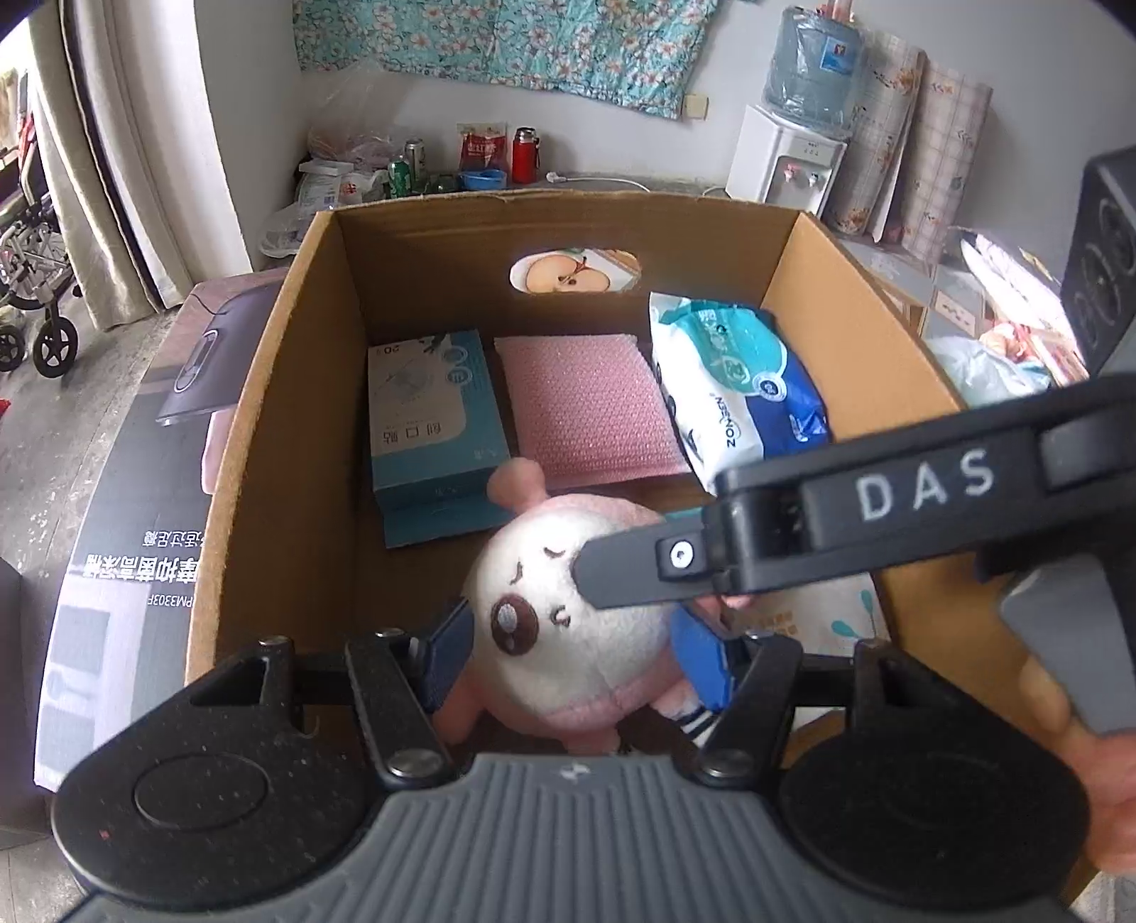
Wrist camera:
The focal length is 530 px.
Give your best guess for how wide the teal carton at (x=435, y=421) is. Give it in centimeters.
6.8 cm
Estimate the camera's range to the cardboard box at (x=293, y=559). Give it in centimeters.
Roughly 16.8 cm.
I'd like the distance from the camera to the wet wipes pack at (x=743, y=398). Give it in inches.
Around 10.8 in.
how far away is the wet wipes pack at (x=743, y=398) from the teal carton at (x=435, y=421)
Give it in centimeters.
approx 16.5 cm
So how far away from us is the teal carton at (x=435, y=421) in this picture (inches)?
10.5 in or so.
